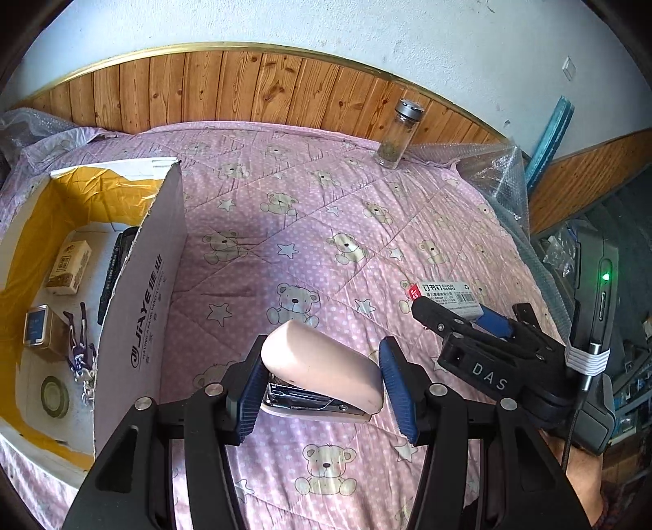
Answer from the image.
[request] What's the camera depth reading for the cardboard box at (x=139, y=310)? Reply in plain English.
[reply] 15.2 centimetres.
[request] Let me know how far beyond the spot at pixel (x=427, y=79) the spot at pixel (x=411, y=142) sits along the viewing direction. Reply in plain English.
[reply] Around 17.0 centimetres deeper.
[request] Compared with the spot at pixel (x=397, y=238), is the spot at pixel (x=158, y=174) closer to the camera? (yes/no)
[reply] Yes
